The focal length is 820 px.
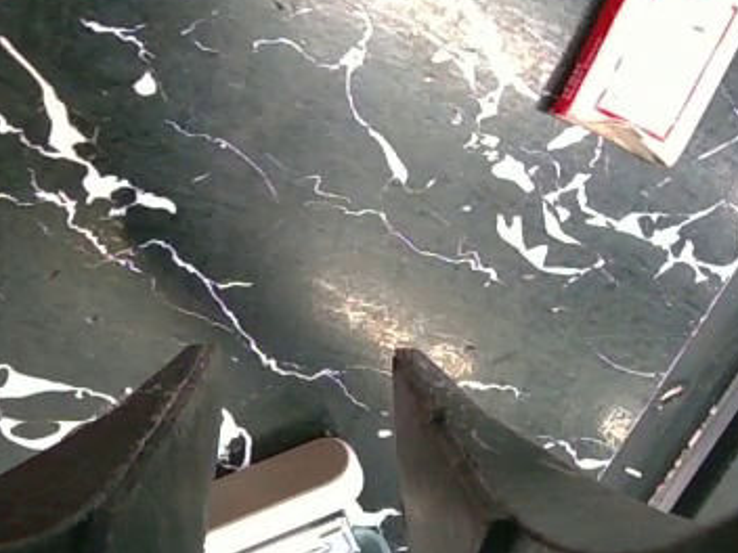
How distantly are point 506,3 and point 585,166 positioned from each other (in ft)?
0.184

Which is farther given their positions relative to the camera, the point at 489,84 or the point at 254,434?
the point at 254,434

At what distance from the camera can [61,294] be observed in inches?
9.15

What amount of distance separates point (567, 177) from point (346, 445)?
0.107 m

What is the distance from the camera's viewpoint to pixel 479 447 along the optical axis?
9.7 centimetres

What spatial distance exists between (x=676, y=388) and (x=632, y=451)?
29 mm

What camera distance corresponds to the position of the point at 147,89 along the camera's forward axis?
0.721 feet

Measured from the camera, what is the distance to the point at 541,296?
0.875 feet

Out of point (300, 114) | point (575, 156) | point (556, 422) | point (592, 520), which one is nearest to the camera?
point (592, 520)

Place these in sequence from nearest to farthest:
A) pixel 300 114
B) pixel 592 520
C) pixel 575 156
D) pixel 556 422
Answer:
pixel 592 520
pixel 300 114
pixel 575 156
pixel 556 422

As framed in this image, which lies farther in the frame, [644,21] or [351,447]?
[351,447]

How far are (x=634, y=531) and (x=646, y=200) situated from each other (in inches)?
8.19

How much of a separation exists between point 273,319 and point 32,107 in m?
0.092

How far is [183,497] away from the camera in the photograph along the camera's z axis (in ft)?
0.343

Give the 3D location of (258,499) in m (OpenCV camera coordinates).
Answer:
(-0.033, 0.067, 0.244)

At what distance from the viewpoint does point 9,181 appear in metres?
0.219

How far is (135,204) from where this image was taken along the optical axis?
229 mm

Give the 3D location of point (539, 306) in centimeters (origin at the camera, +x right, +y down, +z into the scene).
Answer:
(5.5, 1.0, 26.8)

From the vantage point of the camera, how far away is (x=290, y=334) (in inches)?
9.92

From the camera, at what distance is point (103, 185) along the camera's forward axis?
0.739 feet

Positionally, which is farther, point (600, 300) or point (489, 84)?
point (600, 300)

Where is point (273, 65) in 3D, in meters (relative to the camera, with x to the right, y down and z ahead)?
(-0.027, -0.059, 0.225)

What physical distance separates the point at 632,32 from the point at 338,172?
0.091 metres
